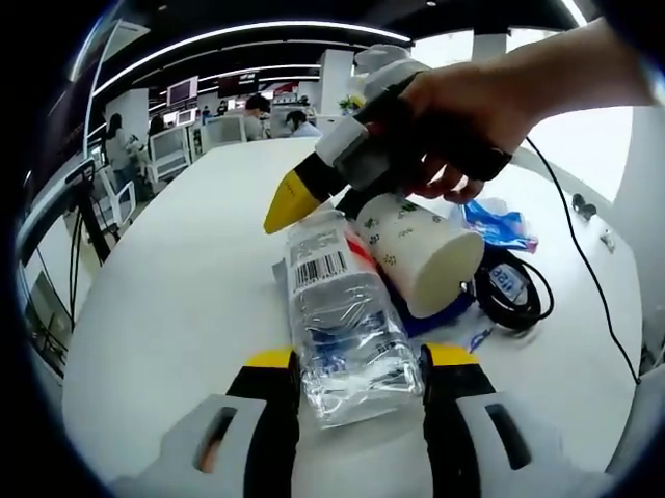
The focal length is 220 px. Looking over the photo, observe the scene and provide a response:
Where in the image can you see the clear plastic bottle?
(343, 322)

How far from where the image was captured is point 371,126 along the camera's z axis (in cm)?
13.1

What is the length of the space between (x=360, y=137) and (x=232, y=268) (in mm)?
163

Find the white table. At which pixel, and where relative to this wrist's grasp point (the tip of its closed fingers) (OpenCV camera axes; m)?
(178, 301), offset (-0.155, -0.009, 0.025)

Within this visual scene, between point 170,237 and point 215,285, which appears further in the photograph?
point 170,237

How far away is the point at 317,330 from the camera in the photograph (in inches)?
3.78

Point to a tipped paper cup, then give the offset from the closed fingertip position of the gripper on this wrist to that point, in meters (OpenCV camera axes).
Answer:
(426, 254), offset (0.041, -0.051, -0.015)

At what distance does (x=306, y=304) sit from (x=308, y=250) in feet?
0.117

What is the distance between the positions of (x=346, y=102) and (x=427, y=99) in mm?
3684

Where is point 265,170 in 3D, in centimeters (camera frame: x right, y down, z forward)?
(-19.1, -18.7, 43.0)

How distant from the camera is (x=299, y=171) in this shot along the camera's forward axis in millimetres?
152

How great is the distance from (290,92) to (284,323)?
19.876ft

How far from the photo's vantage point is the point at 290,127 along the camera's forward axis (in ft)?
6.794

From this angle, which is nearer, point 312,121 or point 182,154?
point 182,154

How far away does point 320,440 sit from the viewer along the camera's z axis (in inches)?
3.52

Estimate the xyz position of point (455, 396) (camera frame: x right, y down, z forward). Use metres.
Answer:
(0.038, 0.052, 0.063)

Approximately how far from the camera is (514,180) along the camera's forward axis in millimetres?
696

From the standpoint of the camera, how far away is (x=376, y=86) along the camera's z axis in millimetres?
129

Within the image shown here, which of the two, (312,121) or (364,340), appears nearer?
(364,340)

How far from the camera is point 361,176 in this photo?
0.496 ft
